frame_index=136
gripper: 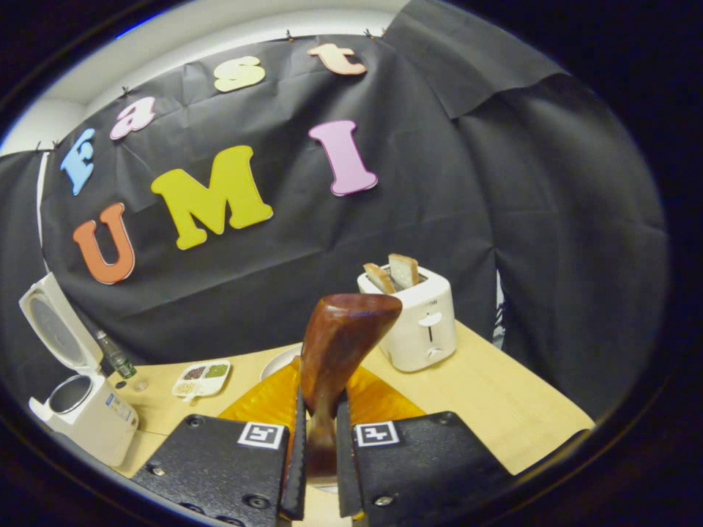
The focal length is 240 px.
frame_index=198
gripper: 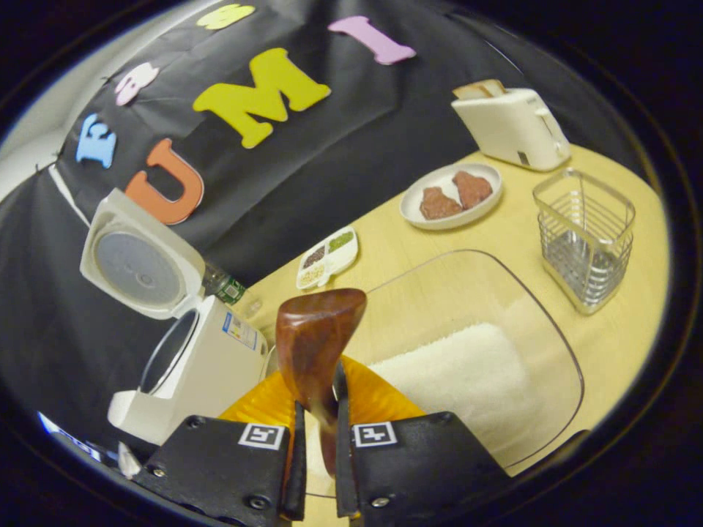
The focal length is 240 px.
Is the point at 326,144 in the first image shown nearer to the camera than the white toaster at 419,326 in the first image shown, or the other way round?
the white toaster at 419,326 in the first image shown
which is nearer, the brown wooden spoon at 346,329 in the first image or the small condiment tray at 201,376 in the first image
the brown wooden spoon
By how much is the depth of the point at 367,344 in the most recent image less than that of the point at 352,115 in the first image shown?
41.4 cm
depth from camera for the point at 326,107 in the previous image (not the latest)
67.4 cm
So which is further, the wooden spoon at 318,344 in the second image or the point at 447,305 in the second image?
the point at 447,305 in the second image
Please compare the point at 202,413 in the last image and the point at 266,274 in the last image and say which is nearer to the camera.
the point at 202,413 in the last image
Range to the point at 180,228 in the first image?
62.1 cm
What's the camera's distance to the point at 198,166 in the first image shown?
59.8 cm
